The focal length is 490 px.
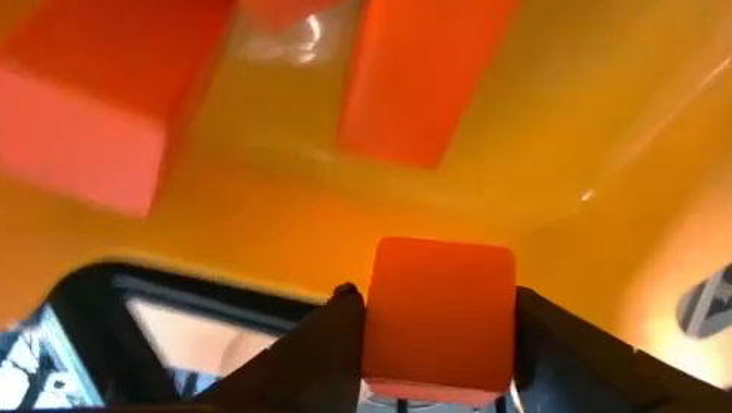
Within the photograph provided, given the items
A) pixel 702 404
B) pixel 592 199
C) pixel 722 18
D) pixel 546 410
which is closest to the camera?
pixel 702 404

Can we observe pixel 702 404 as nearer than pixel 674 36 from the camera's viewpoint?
Yes

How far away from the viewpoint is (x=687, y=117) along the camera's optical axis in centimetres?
18.4

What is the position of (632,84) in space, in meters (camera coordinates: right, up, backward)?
(0.103, 0.047, -0.182)

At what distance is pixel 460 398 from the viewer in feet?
0.298

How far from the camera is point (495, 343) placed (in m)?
0.088

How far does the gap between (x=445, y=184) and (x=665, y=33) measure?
0.332 feet

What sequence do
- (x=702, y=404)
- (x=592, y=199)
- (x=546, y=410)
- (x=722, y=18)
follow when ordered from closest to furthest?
(x=702, y=404) < (x=546, y=410) < (x=722, y=18) < (x=592, y=199)

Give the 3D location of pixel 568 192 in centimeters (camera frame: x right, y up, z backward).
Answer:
(9.4, 0.7, -22.0)

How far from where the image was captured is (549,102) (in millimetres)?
187

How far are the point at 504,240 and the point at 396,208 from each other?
0.187ft

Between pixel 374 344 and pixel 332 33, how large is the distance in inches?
4.51

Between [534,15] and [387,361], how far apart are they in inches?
5.16

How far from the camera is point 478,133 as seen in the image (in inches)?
7.79

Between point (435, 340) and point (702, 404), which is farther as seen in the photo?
point (435, 340)

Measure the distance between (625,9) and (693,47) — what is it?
34 mm

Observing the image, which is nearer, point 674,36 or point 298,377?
point 298,377

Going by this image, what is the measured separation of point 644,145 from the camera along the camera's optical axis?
19.9 cm

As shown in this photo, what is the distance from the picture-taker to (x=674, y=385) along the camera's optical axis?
0.060m

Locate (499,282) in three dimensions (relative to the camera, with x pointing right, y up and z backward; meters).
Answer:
(0.026, -0.015, -0.093)

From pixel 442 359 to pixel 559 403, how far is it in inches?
0.83

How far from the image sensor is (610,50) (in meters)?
0.172

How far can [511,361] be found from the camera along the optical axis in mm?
87
